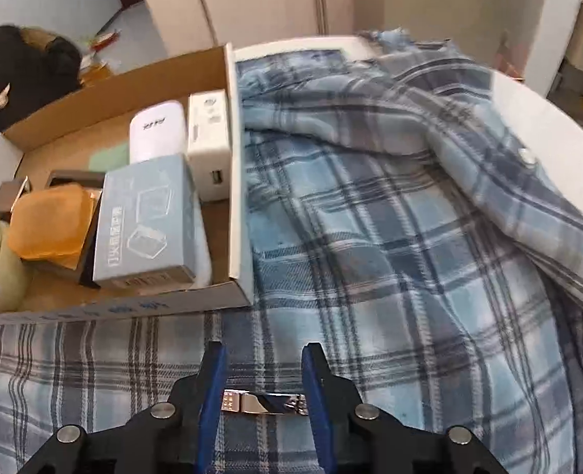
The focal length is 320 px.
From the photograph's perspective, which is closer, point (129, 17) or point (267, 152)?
point (267, 152)

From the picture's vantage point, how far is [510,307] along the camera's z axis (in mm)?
140

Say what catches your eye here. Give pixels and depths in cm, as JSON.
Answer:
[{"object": "small shiny nail clipper", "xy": [264, 403], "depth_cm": 12.8}]

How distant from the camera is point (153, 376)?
0.448 ft

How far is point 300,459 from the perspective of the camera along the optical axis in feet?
0.375

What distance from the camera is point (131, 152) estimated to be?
182 mm

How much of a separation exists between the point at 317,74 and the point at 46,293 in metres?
0.249

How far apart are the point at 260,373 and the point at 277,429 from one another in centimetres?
2.8

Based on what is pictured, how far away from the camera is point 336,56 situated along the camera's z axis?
9.93 inches

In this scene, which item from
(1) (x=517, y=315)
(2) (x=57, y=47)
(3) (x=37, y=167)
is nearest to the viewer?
(1) (x=517, y=315)

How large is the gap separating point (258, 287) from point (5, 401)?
19.5 centimetres

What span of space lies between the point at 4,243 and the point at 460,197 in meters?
0.288

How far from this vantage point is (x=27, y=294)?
0.160 meters

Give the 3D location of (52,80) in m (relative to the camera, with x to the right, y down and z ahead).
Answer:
(-0.966, -0.702, 0.927)

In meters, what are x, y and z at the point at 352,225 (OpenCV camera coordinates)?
(0.033, -0.006, 0.169)

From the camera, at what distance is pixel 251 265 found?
0.155 m

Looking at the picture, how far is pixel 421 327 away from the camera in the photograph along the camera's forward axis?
0.425 ft

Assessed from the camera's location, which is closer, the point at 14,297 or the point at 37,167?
the point at 14,297
